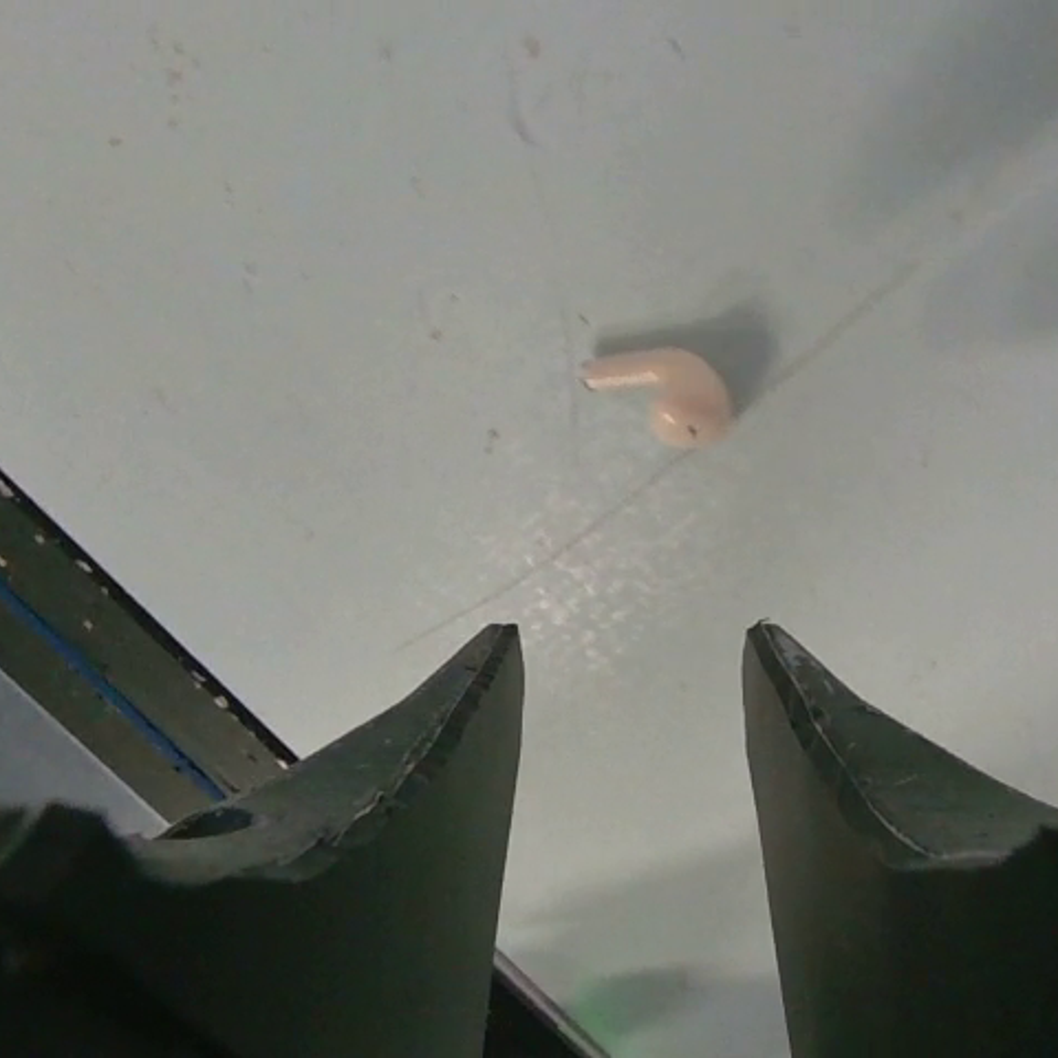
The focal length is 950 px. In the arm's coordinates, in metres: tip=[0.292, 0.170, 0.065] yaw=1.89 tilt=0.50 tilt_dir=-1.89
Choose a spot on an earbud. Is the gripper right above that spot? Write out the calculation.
Earbud: at (688, 413)
Spot straight below the gripper: (744, 478)
Gap right in the picture ≈ -0.011 m
Gap up in the picture ≈ 0.013 m
Picture right, in the arm's axes = (cos(yaw), sin(yaw)) = (cos(1.89), sin(1.89)) = (-0.314, 0.949)
Picture up, in the arm's axes = (-sin(yaw), cos(yaw)) = (-0.949, -0.314)
Move = gap right · picture right + gap up · picture up = -0.011 · (-0.314, 0.949) + 0.013 · (-0.949, -0.314) = (-0.009, -0.015) m
Target = tip + move = (0.292, 0.170) + (-0.009, -0.015) = (0.283, 0.155) m
Distance to move = √((-0.009)² + (-0.015)²) = 0.017 m
Lined up (within 0.02 m)? 0.017 < 0.02, so yes
